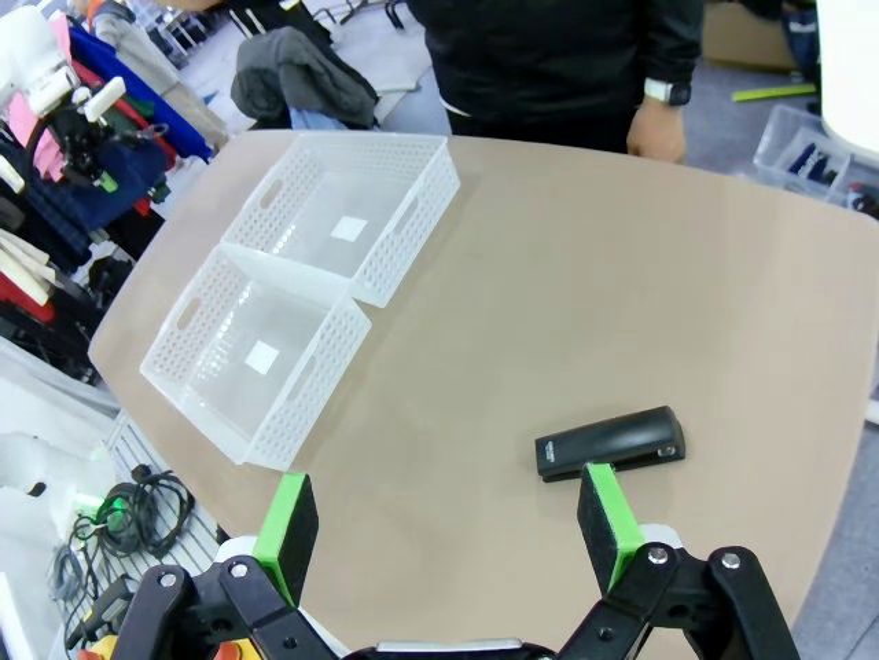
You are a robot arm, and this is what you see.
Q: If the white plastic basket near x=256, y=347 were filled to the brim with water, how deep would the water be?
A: 72 millimetres
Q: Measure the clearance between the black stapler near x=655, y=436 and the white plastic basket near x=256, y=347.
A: 234 millimetres
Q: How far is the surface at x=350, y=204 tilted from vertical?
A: 90°
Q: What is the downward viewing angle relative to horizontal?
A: 52°
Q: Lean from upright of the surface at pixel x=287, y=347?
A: 89°
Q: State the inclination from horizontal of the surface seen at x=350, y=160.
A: 79°
